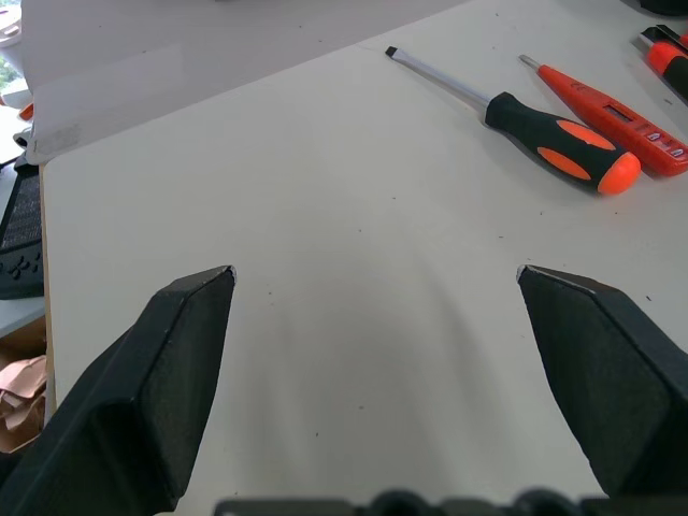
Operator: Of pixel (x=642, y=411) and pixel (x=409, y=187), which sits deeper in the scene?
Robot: Between pixel (x=642, y=411) and pixel (x=409, y=187), the more distant from the lens is pixel (x=409, y=187).
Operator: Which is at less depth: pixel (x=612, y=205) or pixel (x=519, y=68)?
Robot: Of pixel (x=612, y=205) and pixel (x=519, y=68), the one in front from the camera's view is pixel (x=612, y=205).
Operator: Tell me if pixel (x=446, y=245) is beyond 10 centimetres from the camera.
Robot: yes
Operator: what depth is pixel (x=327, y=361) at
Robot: From the viewpoint of this photo, pixel (x=327, y=361) is 18.8 centimetres away.
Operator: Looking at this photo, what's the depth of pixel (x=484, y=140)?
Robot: The picture puts pixel (x=484, y=140) at a depth of 24.2 centimetres.
